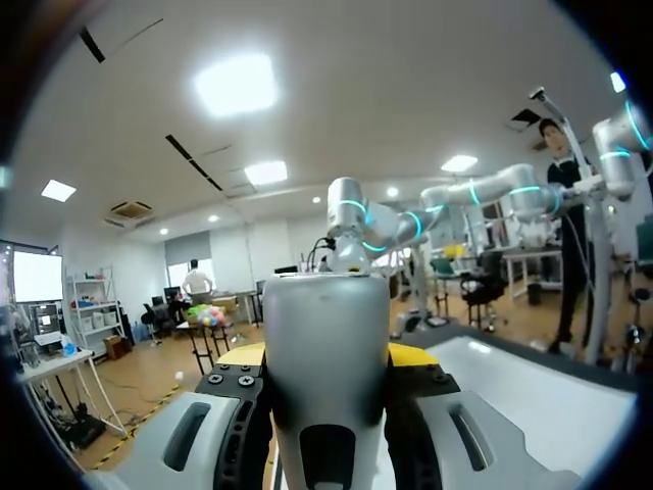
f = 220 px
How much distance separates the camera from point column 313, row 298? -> 0.07 m
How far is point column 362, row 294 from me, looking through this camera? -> 0.07 m
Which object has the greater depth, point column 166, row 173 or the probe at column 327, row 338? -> Point column 166, row 173
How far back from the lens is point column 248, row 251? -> 4.55 m
